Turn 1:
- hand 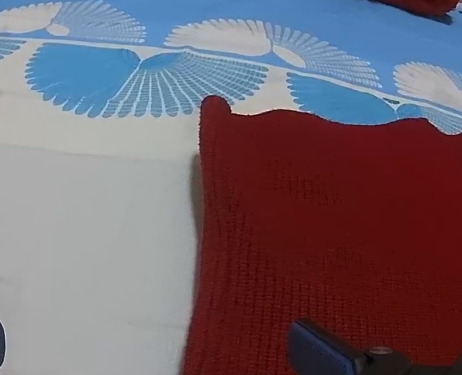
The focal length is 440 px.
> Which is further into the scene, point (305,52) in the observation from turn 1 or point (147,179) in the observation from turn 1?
Farther: point (305,52) in the observation from turn 1
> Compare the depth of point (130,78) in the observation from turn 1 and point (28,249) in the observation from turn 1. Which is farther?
Point (130,78) in the observation from turn 1, by depth.
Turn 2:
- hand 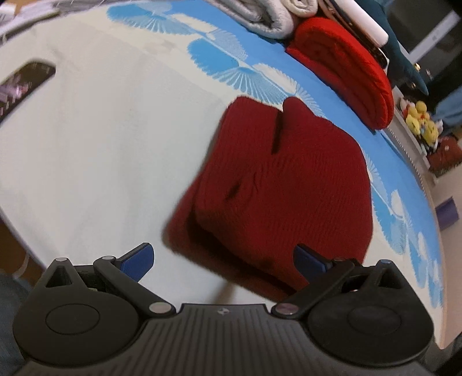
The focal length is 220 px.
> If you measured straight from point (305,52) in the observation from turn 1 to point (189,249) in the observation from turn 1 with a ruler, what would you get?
Somewhere around 34.9 cm.
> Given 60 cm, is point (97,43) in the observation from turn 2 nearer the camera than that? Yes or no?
Yes
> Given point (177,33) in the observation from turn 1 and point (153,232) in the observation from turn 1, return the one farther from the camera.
Point (177,33) in the observation from turn 1, it's more distant.
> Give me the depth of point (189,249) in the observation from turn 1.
Approximately 26.9 cm.
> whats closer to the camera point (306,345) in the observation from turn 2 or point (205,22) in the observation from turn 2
It looks like point (306,345) in the observation from turn 2 is nearer.
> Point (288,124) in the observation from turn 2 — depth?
Around 28.6 cm.
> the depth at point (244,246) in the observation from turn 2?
Close to 18.0 cm.
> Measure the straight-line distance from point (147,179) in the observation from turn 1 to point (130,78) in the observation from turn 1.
Approximately 15.0 cm.
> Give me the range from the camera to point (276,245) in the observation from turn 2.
About 18.9 cm.
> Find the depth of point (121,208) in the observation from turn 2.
Roughly 18.5 cm.
